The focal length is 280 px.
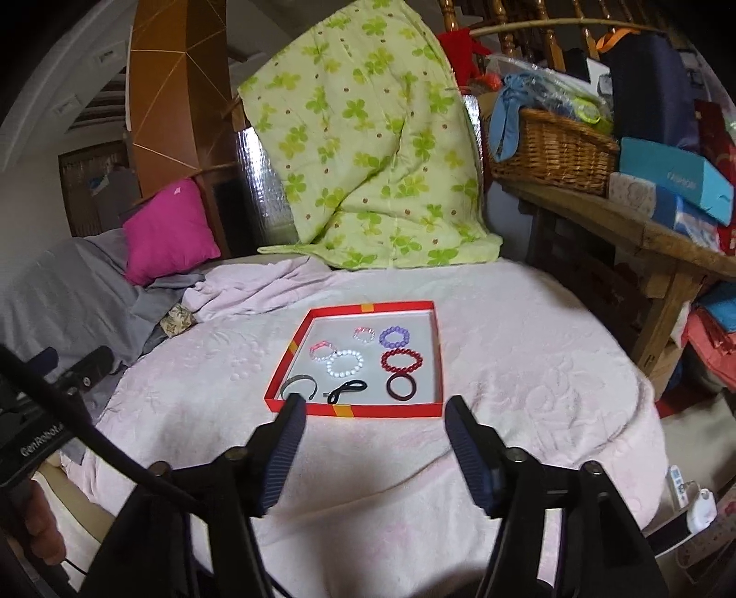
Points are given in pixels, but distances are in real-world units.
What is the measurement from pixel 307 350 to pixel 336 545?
1.184 ft

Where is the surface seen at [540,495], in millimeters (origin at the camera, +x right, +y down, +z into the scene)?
(45, 45, 55)

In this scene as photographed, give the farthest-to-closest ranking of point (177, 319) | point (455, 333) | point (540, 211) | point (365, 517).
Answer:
point (540, 211)
point (177, 319)
point (455, 333)
point (365, 517)

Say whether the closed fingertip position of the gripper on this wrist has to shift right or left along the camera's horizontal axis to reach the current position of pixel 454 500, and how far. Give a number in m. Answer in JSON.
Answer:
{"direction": "right", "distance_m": 0.092}

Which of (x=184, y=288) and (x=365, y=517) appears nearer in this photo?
(x=365, y=517)

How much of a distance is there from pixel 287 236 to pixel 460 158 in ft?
2.601

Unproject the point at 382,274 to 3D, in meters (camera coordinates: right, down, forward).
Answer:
(0.027, -0.144, 0.801)

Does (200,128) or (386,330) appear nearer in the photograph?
(386,330)

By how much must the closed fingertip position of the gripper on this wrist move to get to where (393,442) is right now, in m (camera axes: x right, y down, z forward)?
(0.025, 0.117, 0.217)

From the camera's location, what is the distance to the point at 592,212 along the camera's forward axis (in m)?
0.421

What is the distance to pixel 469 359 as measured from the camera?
463 millimetres

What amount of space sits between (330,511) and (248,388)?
0.908 feet

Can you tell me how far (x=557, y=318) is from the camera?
523 millimetres

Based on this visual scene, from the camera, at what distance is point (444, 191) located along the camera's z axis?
0.925 meters

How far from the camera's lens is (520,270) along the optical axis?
73.5 cm

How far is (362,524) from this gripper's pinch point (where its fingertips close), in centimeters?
23.0

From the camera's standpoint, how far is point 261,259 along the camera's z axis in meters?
0.885

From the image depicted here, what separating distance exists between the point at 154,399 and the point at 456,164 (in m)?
1.173

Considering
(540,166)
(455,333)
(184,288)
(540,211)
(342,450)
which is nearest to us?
(342,450)

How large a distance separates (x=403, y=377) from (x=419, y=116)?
3.032ft

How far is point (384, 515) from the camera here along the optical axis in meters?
0.267

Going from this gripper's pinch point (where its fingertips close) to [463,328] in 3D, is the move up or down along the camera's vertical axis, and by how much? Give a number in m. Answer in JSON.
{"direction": "up", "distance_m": 0.030}

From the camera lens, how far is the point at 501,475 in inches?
2.65

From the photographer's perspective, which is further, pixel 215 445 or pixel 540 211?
pixel 540 211

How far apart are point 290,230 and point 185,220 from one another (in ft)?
1.560

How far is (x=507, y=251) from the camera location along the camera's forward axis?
1133 mm

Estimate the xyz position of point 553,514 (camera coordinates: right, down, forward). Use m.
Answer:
(0.211, 0.223, 0.224)
